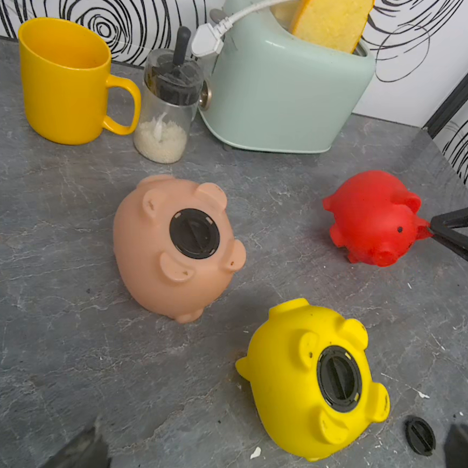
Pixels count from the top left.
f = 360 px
<question>If the red pig were turned to face the pale pink piggy bank, would it be facing to the right or left in the photo?</question>
<answer>left</answer>
<question>If the pale pink piggy bank and the red pig were towed in a line straight toward the camera, would the red pig be in front?</question>
<answer>no</answer>
<question>Looking at a transparency of this image from its reverse side, is the red pig to the left or right?</question>
<answer>left</answer>
